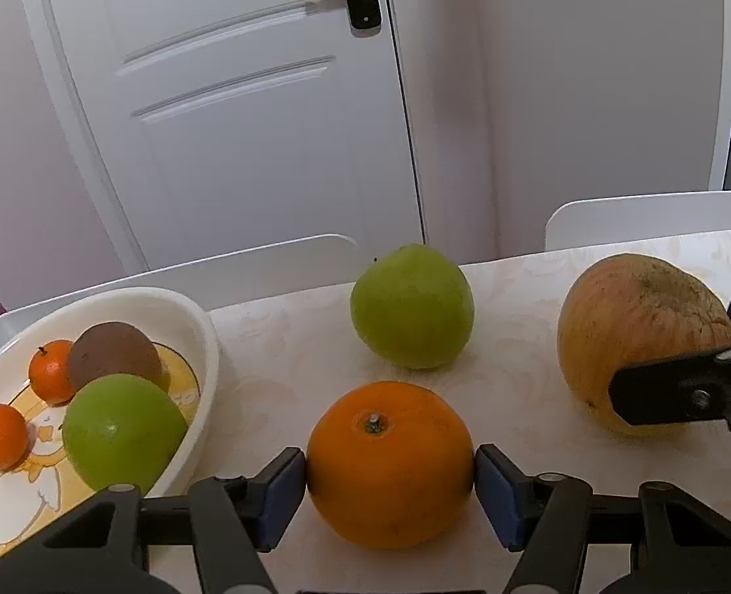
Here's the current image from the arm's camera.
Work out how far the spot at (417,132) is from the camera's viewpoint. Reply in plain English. The spot at (417,132) is at a depth of 39 inches.
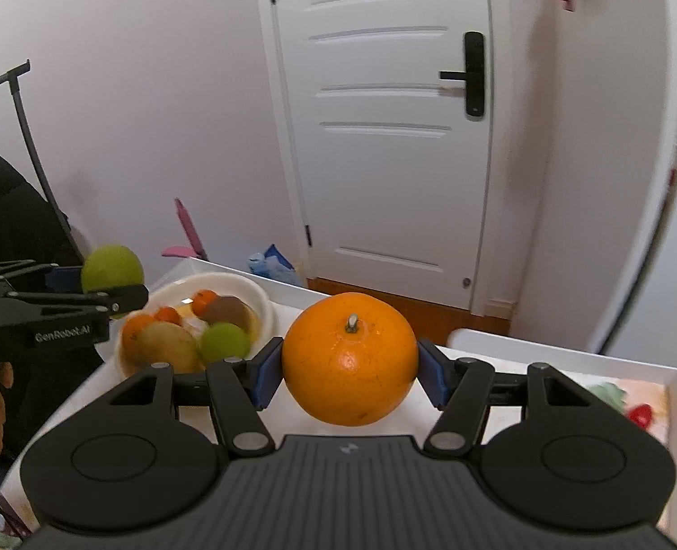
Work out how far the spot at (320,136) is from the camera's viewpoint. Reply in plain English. The spot at (320,136) is at a depth of 44 inches.
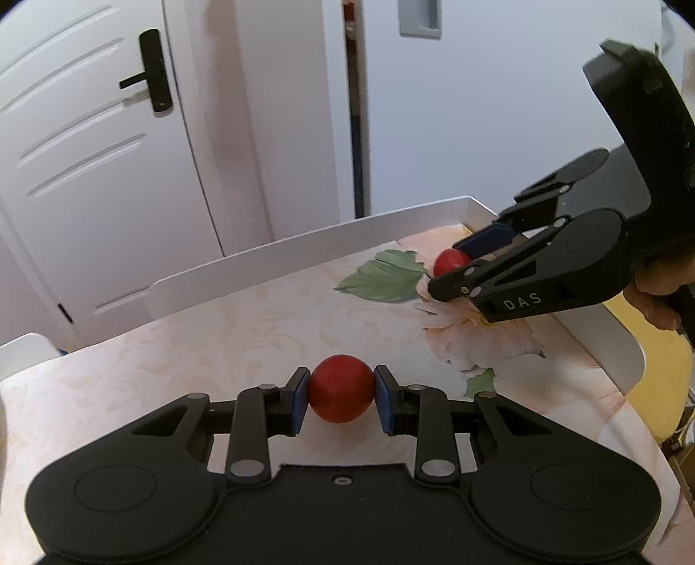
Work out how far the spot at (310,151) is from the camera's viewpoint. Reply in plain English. The spot at (310,151) is at a depth of 13 inches.
